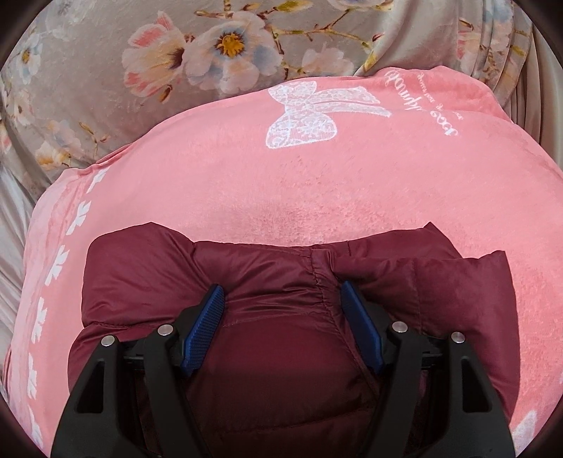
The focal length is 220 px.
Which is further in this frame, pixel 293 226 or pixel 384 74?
pixel 384 74

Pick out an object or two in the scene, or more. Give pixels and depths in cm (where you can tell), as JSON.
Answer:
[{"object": "pink blanket", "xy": [281, 183], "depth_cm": 24.2}, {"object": "maroon puffer jacket", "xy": [140, 282]}]

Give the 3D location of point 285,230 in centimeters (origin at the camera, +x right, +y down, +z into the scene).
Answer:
(0.4, 0.2, 19.7)

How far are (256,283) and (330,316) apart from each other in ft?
0.168

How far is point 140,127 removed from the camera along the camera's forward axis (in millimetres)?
458

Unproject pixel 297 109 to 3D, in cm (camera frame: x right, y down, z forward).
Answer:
(3.0, -21.8, 35.4)

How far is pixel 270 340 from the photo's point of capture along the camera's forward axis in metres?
0.115

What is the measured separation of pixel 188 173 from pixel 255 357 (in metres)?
0.286

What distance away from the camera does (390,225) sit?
172mm

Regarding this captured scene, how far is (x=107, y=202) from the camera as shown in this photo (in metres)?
0.360

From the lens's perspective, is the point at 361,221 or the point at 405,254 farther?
the point at 361,221

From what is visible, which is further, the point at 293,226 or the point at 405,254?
the point at 293,226

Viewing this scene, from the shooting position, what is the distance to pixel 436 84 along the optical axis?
1.047ft

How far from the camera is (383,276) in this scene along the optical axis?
117 millimetres

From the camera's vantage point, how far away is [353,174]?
22.1 centimetres

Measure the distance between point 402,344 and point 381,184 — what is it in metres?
0.176

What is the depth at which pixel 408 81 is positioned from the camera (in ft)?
1.132

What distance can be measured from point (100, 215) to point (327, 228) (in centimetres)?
45.1
